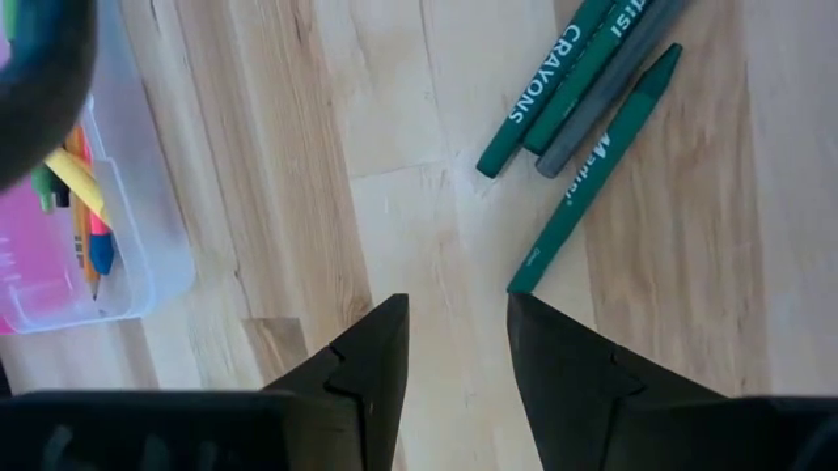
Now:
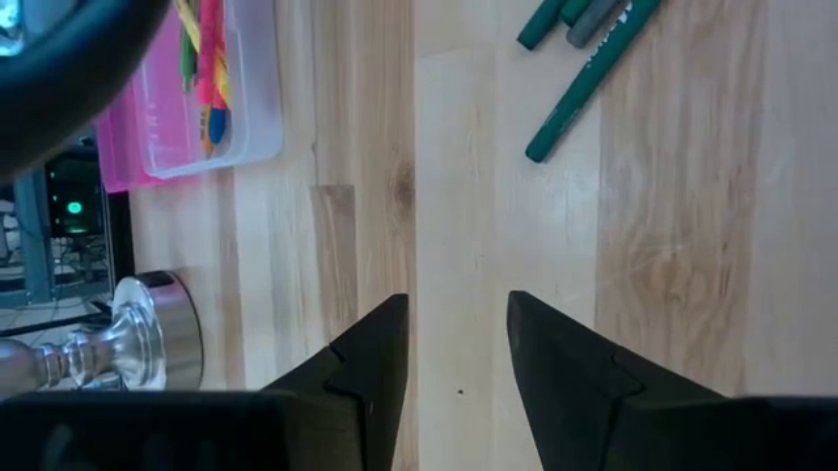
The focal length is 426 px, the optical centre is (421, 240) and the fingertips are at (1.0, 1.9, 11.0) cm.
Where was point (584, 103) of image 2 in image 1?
[566, 239]
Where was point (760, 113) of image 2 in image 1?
[759, 245]
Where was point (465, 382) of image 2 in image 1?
out of view
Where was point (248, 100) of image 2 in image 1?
[139, 228]
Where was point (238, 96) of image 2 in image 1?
[125, 226]
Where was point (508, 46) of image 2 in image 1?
[463, 165]
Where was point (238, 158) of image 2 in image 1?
[147, 308]
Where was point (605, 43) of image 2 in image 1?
[584, 178]
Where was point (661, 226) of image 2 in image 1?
[671, 360]
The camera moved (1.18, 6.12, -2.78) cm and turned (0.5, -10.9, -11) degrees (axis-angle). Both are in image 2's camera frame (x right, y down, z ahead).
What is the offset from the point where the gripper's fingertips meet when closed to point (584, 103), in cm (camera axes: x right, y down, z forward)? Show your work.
Same point in image 1: (566, 239)
Lens distortion: small
Without the rotation = (566, 239) rotated by (-0.5, 10.9, 11) degrees = (660, 281)
Shift in y = 281 - 103 = 178 px
Pixels from centre = 281 - 240 = 41 px
Depth = (focal length × move down - pixels from centre × move ahead) / shift = (426 × 6.12 - 41 × (-2.78)) / 178 = (2607.12 - (-113.98)) / 178 = 2721.1 / 178 = 15.3 cm
Right of the camera = (x - centre x) × depth / focal length = (584 - 421) × 15.3 / 426 = 5.9 cm
Down from the camera = (y - centre y) × depth / focal length = (103 - 240) × 15.3 / 426 = -4.9 cm
Offset = (right, down, depth) - fingertips = (5.9, -4.9, 15.3) - (1.0, 1.9, 11.0) = (4.9, -6.8, 4.3) cm
Is that point where the fingertips would close? no
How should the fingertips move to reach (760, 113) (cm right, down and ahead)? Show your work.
Same point in image 1: (759, 245)
Lens distortion: small
Without the rotation = (759, 245) rotated by (-0.5, 10.9, 11) degrees = (907, 336)
Shift in y = 336 - 113 = 223 px
Pixels from centre = 336 - 240 = 96 px
Depth = (focal length × move down - pixels from centre × move ahead) / shift = (426 × 6.12 - 96 × (-2.78)) / 223 = (2607.12 - (-266.88)) / 223 = 2874 / 223 = 12.9 cm
Right of the camera = (x - centre x) × depth / focal length = (760 - 421) × 12.9 / 426 = 10.3 cm
Down from the camera = (y - centre y) × depth / focal length = (113 - 240) × 12.9 / 426 = -3.8 cm
Offset = (right, down, depth) - fingertips = (10.3, -3.8, 12.9) - (1.0, 1.9, 11.0) = (9.3, -5.7, 1.9) cm
Is that point where the fingertips would close? no
